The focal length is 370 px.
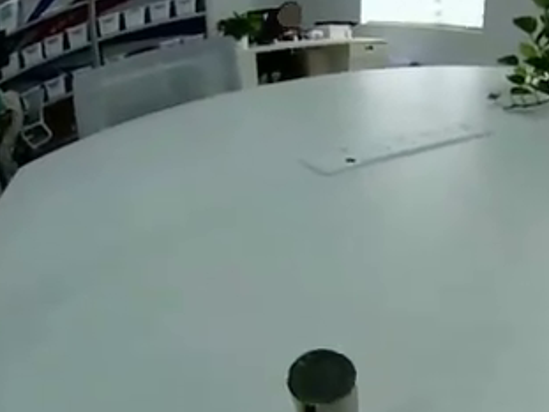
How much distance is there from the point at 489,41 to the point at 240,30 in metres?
2.00

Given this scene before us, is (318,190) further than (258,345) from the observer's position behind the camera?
Yes

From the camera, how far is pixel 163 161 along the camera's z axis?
1.600 feet

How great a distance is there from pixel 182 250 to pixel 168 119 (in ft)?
1.70

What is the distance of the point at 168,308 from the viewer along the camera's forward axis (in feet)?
0.75

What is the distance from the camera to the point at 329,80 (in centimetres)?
91.6

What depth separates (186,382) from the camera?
0.17m

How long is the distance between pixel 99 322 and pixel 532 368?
26.2 cm

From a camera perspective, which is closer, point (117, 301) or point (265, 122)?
point (117, 301)

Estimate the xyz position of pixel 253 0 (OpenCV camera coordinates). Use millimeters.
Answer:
(-464, -2806, 4630)

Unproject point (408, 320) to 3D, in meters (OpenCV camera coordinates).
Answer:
(0.072, 0.062, 0.186)

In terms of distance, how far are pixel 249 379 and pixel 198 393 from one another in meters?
0.03

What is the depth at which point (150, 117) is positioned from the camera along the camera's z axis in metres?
0.80

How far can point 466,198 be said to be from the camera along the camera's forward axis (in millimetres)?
298

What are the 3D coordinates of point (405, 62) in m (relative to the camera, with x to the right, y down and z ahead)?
(1.167, -1.436, 3.322)

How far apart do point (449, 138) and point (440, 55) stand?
9.874 feet

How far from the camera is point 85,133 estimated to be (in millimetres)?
831

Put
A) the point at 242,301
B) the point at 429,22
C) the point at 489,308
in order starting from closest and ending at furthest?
the point at 489,308, the point at 242,301, the point at 429,22

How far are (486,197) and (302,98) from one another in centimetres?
49.5

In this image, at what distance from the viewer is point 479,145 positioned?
421 mm

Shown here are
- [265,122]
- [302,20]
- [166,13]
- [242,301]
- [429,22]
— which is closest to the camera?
[242,301]

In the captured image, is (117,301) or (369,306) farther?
(117,301)

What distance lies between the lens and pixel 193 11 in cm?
439.5
